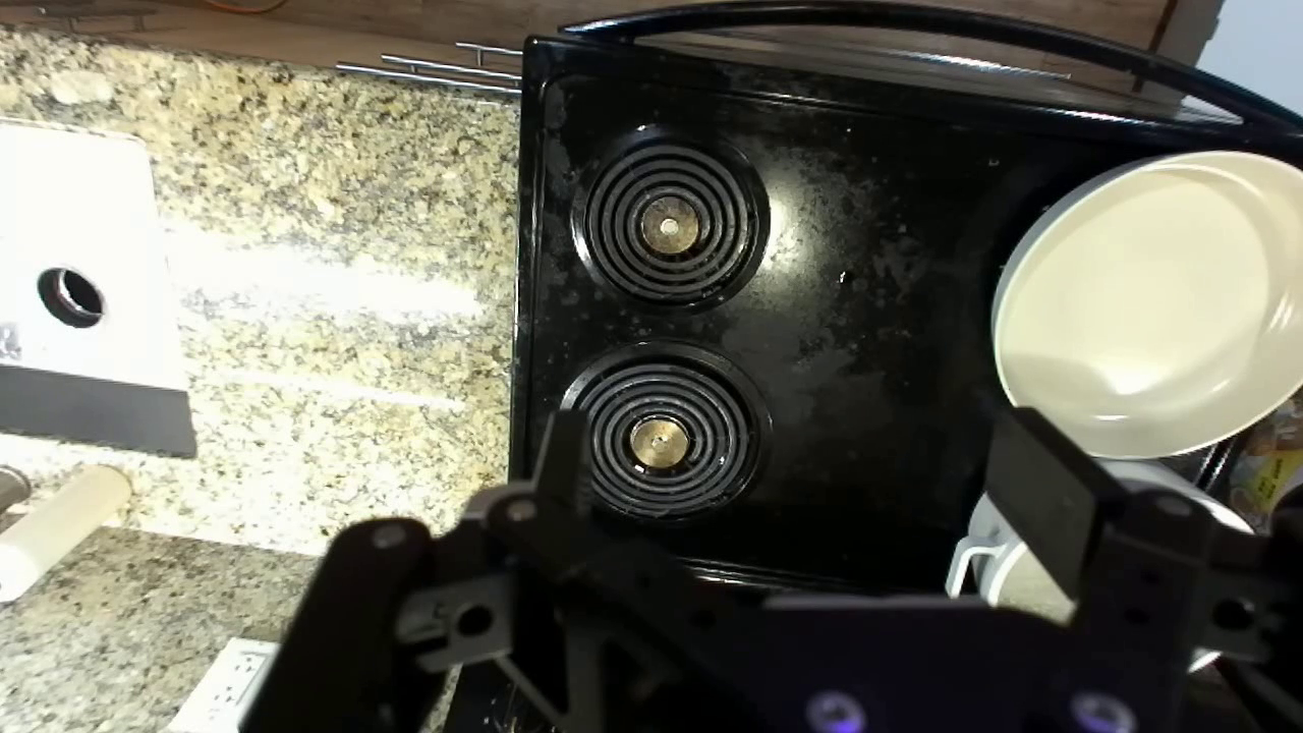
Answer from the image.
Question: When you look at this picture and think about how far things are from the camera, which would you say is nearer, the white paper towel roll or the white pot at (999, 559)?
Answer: white pot

